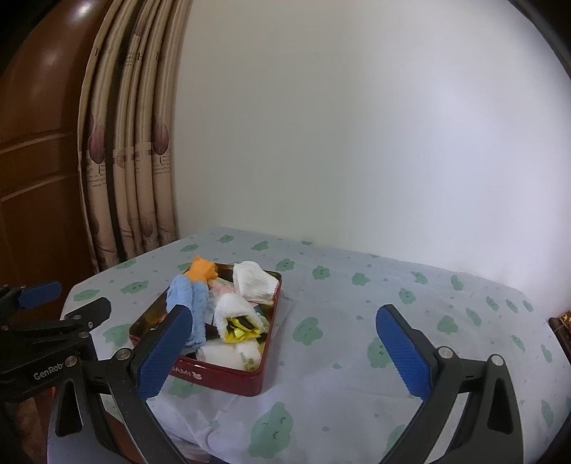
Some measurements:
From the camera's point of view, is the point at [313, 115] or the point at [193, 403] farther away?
The point at [313, 115]
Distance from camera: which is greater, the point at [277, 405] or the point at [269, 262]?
The point at [269, 262]
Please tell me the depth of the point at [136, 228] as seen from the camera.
75.8 cm
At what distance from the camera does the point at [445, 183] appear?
47.5 cm
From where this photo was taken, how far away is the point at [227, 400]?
19.7 cm
